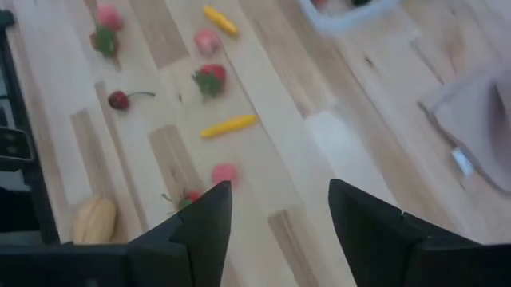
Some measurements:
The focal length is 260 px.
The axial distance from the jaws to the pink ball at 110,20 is 0.28 m.
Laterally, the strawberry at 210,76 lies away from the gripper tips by 0.06 m to the left.
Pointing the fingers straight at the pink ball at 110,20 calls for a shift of 0.20 m to the left and 0.09 m up.
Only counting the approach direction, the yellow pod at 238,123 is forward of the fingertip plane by 0.19 m.
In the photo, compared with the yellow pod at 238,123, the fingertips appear lower.
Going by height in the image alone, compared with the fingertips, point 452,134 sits higher.
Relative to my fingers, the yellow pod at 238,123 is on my left.
